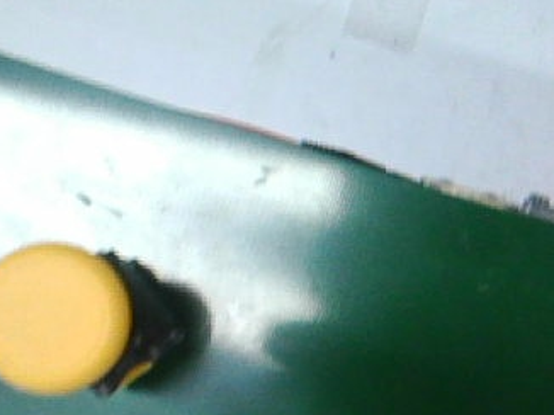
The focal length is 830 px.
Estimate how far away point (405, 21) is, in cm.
33.7
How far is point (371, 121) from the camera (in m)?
0.33
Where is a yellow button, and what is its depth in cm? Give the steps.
Position in the image: (53, 303)
Edge pixels: (52, 244), (52, 393)
Apparent span = 393 - 244 = 149 px
Physical span: about 3.9 cm
Distance = focal length * physical span / apparent span = 830 * 3.9 / 149 = 21.7 cm
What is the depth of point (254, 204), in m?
0.27
